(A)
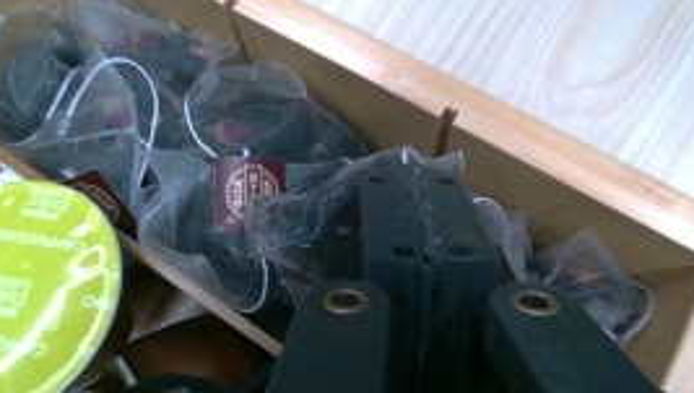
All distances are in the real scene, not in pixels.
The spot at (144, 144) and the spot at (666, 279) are 14.3 centimetres apart.
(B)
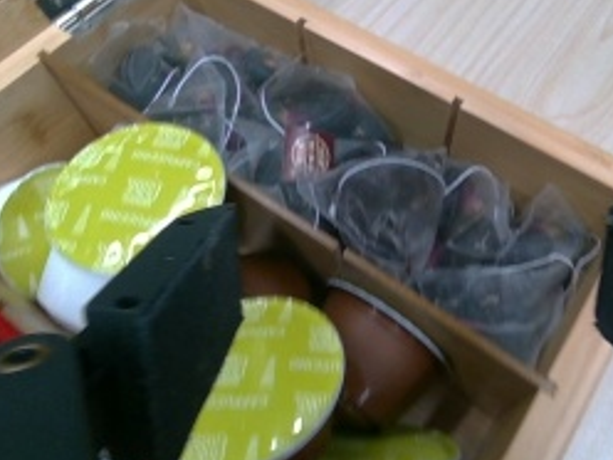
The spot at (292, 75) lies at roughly 20.8 centimetres from the camera.
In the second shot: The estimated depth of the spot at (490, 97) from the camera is 18.2 centimetres.
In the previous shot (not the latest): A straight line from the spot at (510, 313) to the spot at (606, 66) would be 19.5 centimetres long.
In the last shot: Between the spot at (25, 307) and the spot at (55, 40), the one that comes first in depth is the spot at (25, 307).
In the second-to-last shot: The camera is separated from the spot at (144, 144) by 16.2 centimetres.
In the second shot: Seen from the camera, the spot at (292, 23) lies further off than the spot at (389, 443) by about 5.1 centimetres.
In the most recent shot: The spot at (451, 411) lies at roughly 20.1 centimetres from the camera.
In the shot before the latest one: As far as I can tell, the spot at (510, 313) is 7.2 centimetres from the camera.
